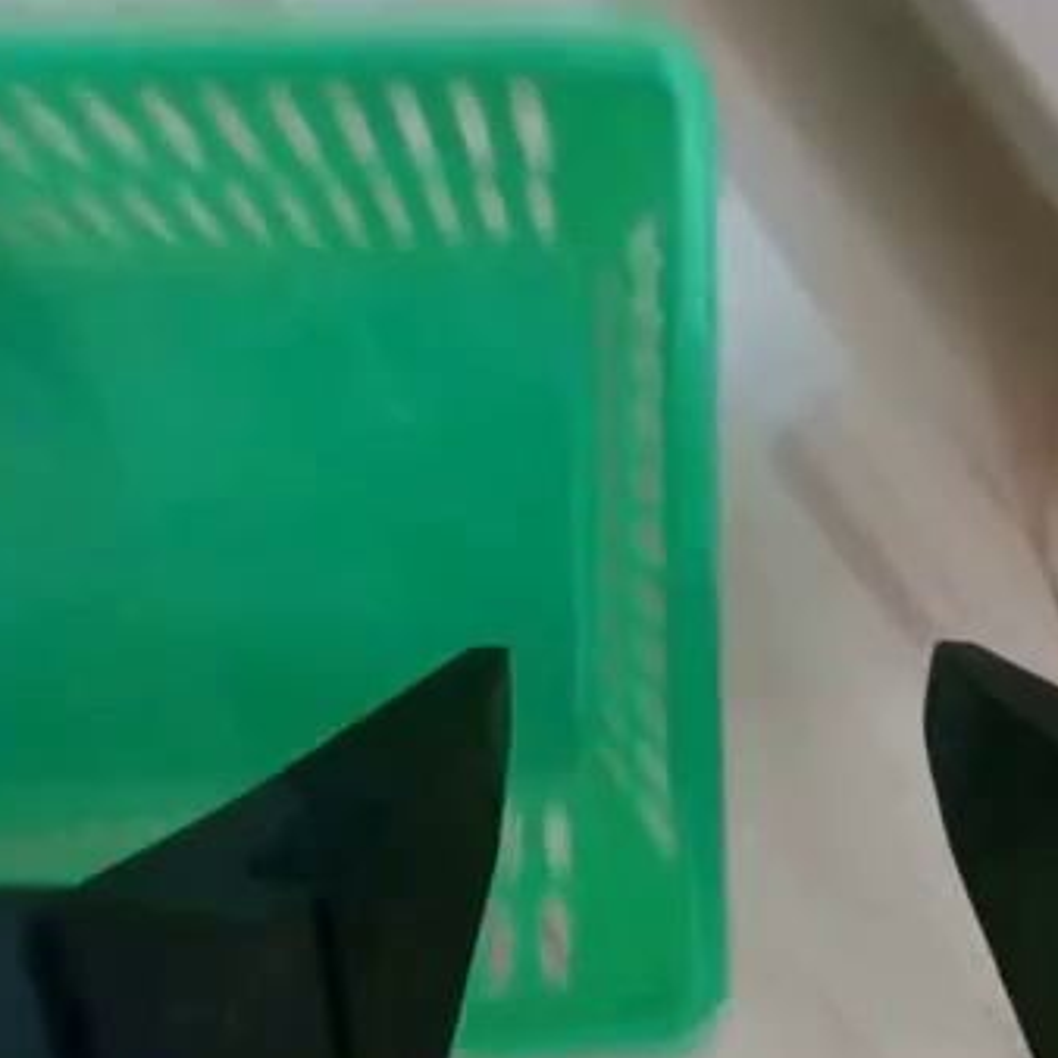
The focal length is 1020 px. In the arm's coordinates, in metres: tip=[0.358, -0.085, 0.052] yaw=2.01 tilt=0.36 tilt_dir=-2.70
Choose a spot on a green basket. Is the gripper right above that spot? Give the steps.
Green basket: pixel (167, 352)
Spot straight below the gripper: (683, 626)
Error right in the image ≈ -0.085 m
Error up in the image ≈ 0.044 m
Image right, in the arm's axes = (cos(yaw), sin(yaw)) = (cos(2.01), sin(2.01)) = (-0.425, 0.905)
Image up, in the arm's axes = (-sin(yaw), cos(yaw)) = (-0.905, -0.425)
Move = error right * image right + error up * image up = -0.085 * (-0.425, 0.905) + 0.044 * (-0.905, -0.425) = (-0.004, -0.096) m
Goal = tip + move = (0.358, -0.085) + (-0.004, -0.096) = (0.354, -0.181) m
Distance to move = sqrt((-0.004)^2 + (-0.096)^2) = 0.096 m
Lined up (within 0.02 m)? 0.096 >= 0.02, so no
